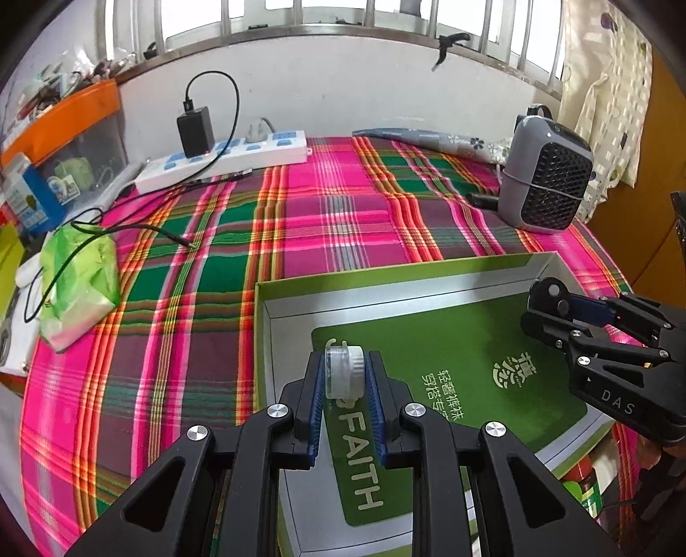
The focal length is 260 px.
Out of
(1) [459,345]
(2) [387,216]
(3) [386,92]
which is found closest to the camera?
(1) [459,345]

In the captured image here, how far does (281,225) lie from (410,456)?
0.205m

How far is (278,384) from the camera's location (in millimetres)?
137

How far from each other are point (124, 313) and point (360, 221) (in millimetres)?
220

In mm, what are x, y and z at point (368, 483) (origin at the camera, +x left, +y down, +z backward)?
(-13, 95, -105)

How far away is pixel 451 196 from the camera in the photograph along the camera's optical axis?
271 mm

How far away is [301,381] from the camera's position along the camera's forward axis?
0.307ft

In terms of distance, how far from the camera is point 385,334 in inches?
6.27

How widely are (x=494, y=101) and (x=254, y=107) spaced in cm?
55.6

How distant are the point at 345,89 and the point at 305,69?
0.300 feet

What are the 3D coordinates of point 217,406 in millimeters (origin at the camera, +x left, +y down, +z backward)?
(70, 65, -127)

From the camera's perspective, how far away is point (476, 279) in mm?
174

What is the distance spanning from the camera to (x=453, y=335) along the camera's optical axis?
6.30 inches

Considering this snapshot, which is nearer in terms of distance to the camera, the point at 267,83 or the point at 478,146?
the point at 478,146

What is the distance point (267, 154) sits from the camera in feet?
0.957

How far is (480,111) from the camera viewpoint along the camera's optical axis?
1.526ft

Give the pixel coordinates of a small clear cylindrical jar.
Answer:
(344, 372)

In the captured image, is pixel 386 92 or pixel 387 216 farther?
pixel 386 92
